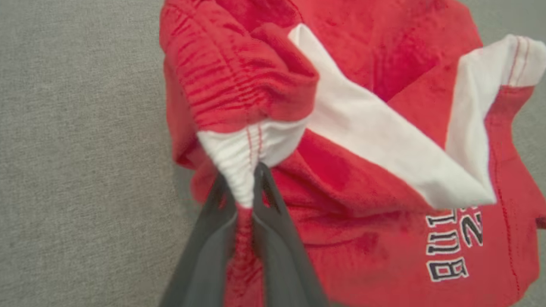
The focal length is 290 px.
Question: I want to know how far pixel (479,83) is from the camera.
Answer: 14.2 centimeters.

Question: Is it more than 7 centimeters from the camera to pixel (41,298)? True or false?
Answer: true

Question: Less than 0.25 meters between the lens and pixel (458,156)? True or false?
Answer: true

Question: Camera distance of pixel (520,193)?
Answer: Roughly 20.0 centimeters from the viewpoint.

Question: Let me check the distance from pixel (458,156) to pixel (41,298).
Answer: The distance is about 18.9 centimeters.

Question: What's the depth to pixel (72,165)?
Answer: 15.2 centimeters, roughly.

